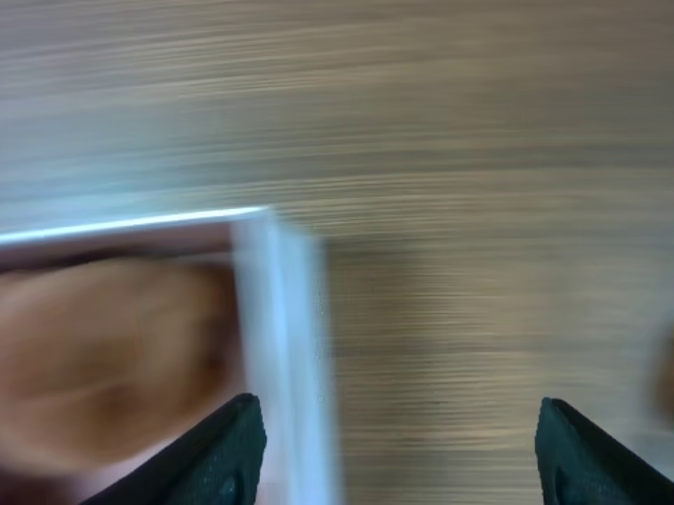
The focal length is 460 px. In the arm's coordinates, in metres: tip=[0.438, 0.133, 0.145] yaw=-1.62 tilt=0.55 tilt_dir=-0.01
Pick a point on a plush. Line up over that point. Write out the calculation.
Plush: pixel (91, 342)
Going straight down, the gripper lands at: (406, 348)
Offset right in the picture ~ -0.129 m
Offset up in the picture ~ 0.007 m
Picture right, in the arm's axes = (cos(yaw), sin(yaw)) = (cos(-1.62), sin(-1.62)) = (-0.049, -0.999)
Picture up, in the arm's axes = (-sin(yaw), cos(yaw)) = (0.999, -0.049)
Move = offset right * picture right + offset up * picture up = -0.129 * (-0.049, -0.999) + 0.007 * (0.999, -0.049) = (0.013, 0.129) m
Target = tip + move = (0.438, 0.133) + (0.013, 0.129) = (0.451, 0.262) m
Length of the move = sqrt(0.013**2 + 0.129**2) = 0.130 m
Lined up before moving (within 0.02 m)? 0.130 >= 0.02, so no
